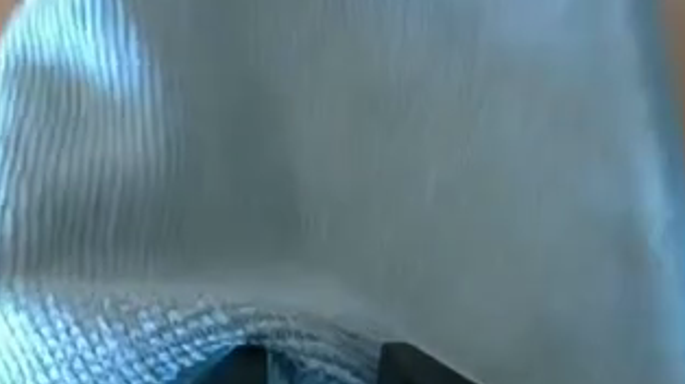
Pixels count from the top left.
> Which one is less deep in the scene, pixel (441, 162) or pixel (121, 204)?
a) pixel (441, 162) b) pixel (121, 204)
b) pixel (121, 204)
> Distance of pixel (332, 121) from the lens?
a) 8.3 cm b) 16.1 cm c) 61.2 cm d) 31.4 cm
b) 16.1 cm
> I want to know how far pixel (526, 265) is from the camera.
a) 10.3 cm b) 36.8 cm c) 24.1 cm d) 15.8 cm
d) 15.8 cm
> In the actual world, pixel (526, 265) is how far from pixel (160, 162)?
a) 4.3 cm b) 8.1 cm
b) 8.1 cm
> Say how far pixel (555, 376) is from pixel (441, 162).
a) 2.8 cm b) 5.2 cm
b) 5.2 cm
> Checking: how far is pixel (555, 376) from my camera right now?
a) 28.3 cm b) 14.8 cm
b) 14.8 cm
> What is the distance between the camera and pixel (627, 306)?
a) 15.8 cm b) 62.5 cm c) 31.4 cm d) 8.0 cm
a) 15.8 cm
